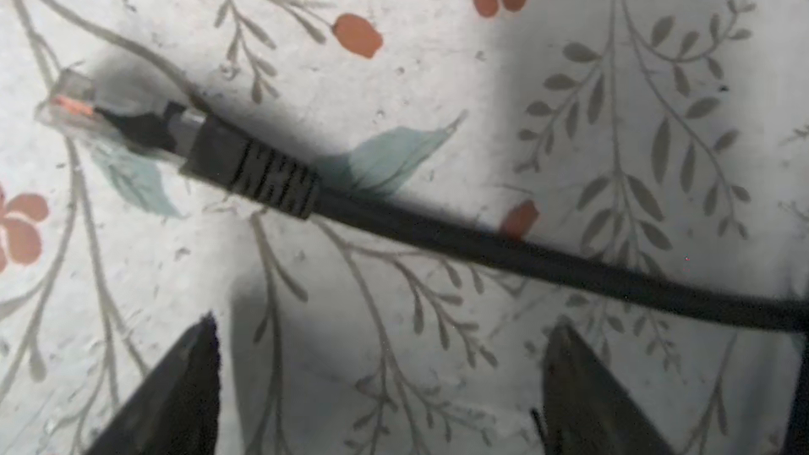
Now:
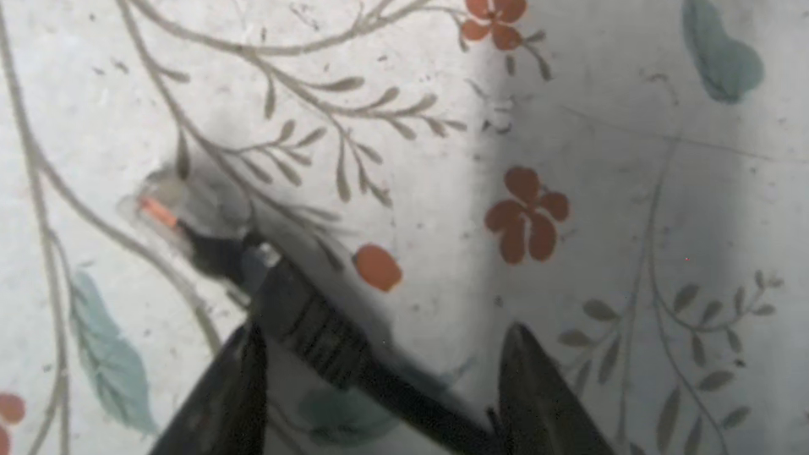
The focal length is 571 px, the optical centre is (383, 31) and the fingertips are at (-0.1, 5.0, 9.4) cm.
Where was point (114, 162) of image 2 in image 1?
out of view
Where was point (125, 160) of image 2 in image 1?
out of view
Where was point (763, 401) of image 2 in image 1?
[751, 122]
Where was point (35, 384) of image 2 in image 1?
[53, 182]
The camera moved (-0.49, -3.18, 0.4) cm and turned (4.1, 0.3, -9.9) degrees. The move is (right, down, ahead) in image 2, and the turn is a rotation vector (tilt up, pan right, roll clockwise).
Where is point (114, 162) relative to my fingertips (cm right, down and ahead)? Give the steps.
In image 1: out of view, so can't triangulate
Estimated depth ≈ 9.1 cm
Right of the camera = (x − centre x) × depth / focal length = (114 − 383) × 9.1 / 571 = -4.3 cm
Down from the camera = (y − centre y) × depth / focal length = (162 − 31) × 9.1 / 571 = 2.1 cm
From the fingertips = (right, down, depth) − fingertips = (-4.3, 2.1, 9.1) − (-0.1, 5.0, 9.4) = (-4.2, -2.9, -0.3) cm
Between the fingers? no
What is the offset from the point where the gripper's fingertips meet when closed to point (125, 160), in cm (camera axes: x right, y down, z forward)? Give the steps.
In image 1: out of view, so can't triangulate
Estimated depth ≈ 9.1 cm
Right of the camera ≈ -4.1 cm
Down from the camera ≈ 1.9 cm
From the fingertips = (right, down, depth) − fingertips = (-4.1, 1.9, 9.1) − (-0.1, 5.0, 9.4) = (-4.0, -3.1, -0.3) cm
Between the fingers? no
